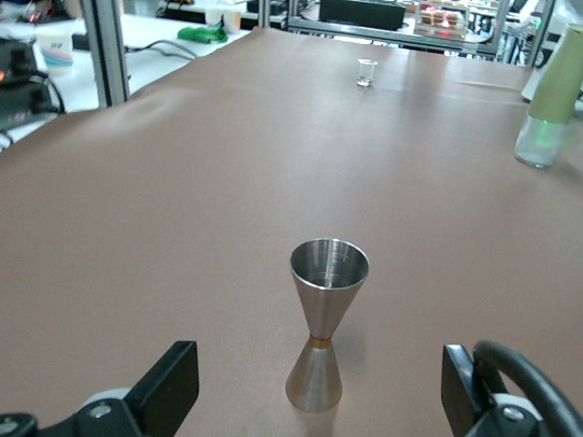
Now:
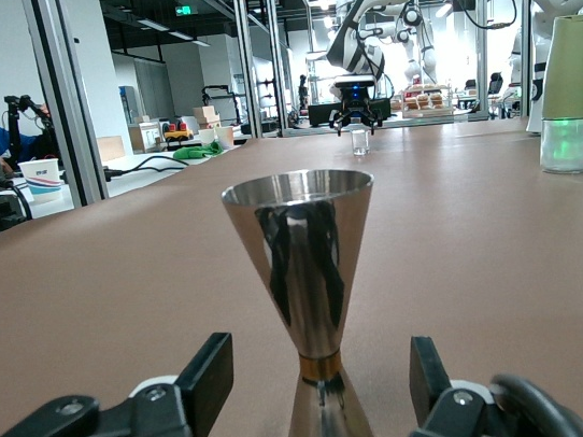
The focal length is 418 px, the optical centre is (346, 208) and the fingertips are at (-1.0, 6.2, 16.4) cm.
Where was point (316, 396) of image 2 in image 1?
[315, 357]
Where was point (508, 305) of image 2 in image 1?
[439, 295]
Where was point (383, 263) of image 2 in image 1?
[363, 235]
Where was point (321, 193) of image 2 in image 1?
[340, 274]
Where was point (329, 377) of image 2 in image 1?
[324, 348]
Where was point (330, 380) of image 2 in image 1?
[325, 349]
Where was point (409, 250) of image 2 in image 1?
[384, 226]
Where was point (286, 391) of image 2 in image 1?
[290, 338]
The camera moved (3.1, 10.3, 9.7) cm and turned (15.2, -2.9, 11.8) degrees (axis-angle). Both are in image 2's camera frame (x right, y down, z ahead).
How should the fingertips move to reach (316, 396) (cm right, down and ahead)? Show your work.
Match in image 1: (315, 357)
Lens distortion: small
Corrected for the turn = (315, 357) rotated by (-15.2, 2.9, -11.8) degrees = (381, 499)
Parallax in y = 499 - 396 = 103 px
Pixels from centre = 499 - 208 = 291 px
Depth = (focal length · move down - pixels from centre · move ahead) / parallax = (418 · 10.3 - 291 · 9.7) / 103 = (4305.4 - 2822.7) / 103 = 1482.7 / 103 = 14.4 cm
Right of the camera = (x - centre x) · depth / focal length = (316 - 346) · 14.4 / 418 = -1.0 cm
Down from the camera = (y - centre y) · depth / focal length = (396 - 208) · 14.4 / 418 = 6.5 cm
From the fingertips = (right, down, depth) - fingertips = (-1.0, 6.5, 14.4) - (-1.0, 6.2, 16.4) = (0.0, 0.3, -2.0) cm
Would the fingertips close on that exact spot? yes
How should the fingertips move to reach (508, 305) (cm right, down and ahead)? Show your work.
Match in image 1: (439, 295)
Lens distortion: small
Corrected for the turn = (439, 295) rotated by (-15.2, 2.9, -11.8) degrees = (501, 395)
Parallax in y = 395 - 305 = 90 px
Pixels from centre = 395 - 208 = 187 px
Depth = (focal length · move down - pixels from centre · move ahead) / parallax = (418 · 10.3 - 187 · 9.7) / 90 = (4305.4 - 1813.9) / 90 = 2491.5 / 90 = 27.7 cm
Right of the camera = (x - centre x) · depth / focal length = (508 - 346) · 27.7 / 418 = 10.7 cm
Down from the camera = (y - centre y) · depth / focal length = (305 - 208) · 27.7 / 418 = 6.4 cm
From the fingertips = (right, down, depth) - fingertips = (10.7, 6.4, 27.7) - (-1.0, 6.2, 16.4) = (11.7, 0.2, 11.3) cm
Would the fingertips close on that exact spot? no
